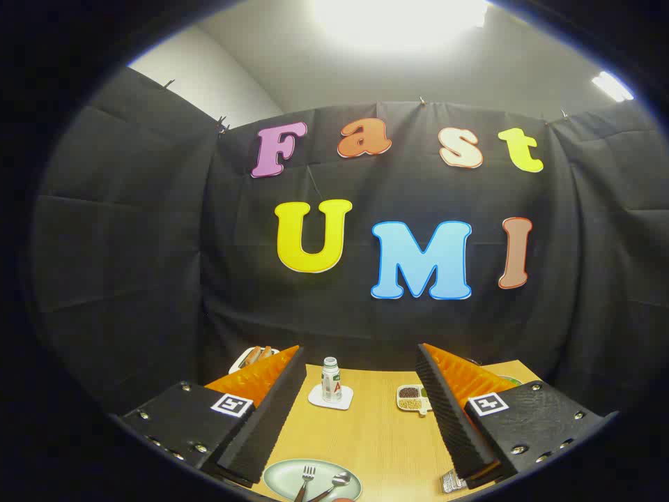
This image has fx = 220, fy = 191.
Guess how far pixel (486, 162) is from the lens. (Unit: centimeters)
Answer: 69.9cm
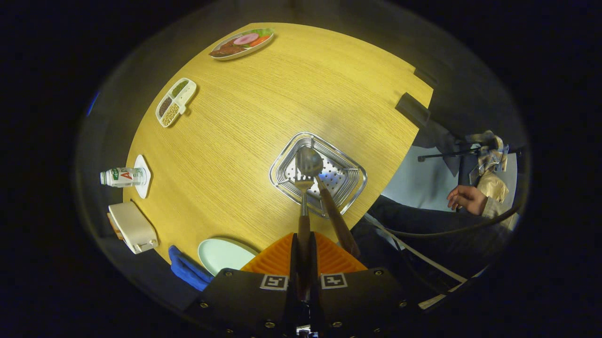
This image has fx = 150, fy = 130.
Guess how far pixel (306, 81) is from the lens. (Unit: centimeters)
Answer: 25.4cm
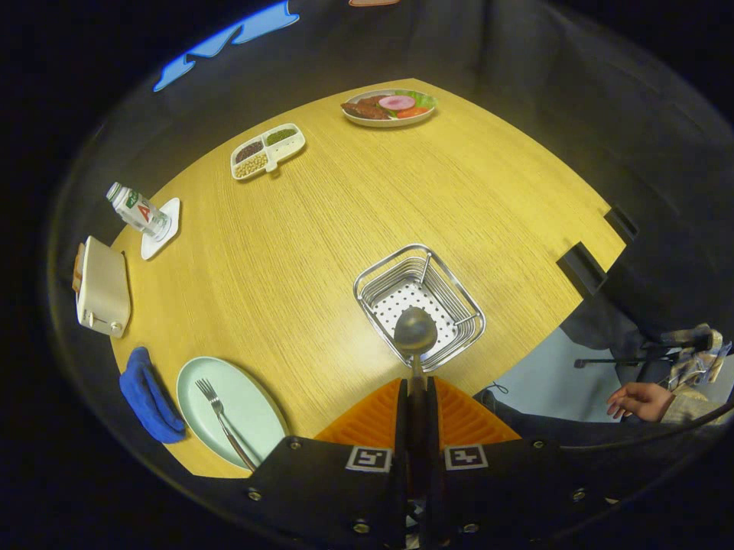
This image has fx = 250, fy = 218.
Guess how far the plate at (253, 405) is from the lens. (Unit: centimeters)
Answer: 24.0cm
